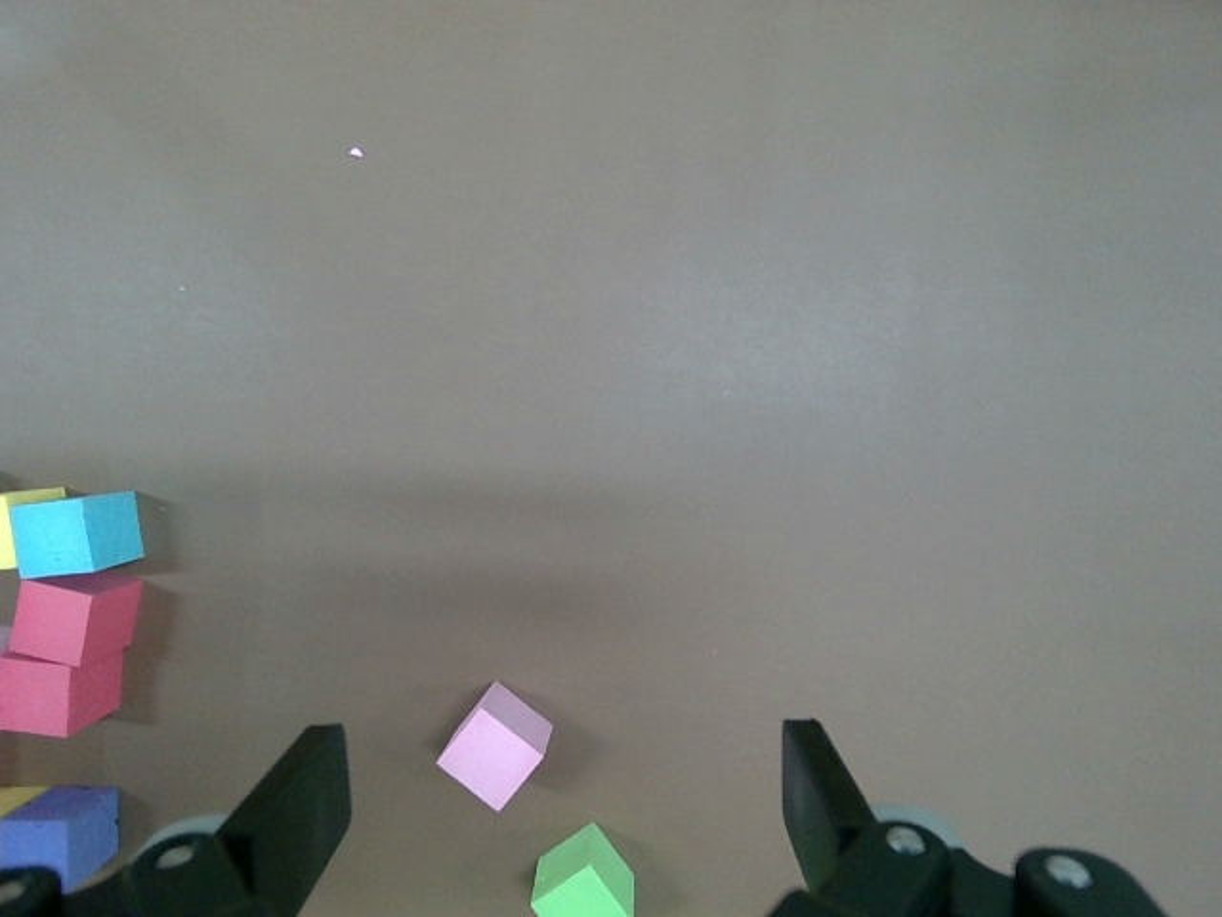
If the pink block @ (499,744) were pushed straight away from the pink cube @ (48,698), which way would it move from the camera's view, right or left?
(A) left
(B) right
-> B
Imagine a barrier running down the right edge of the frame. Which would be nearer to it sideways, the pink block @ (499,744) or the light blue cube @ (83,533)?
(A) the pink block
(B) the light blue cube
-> A
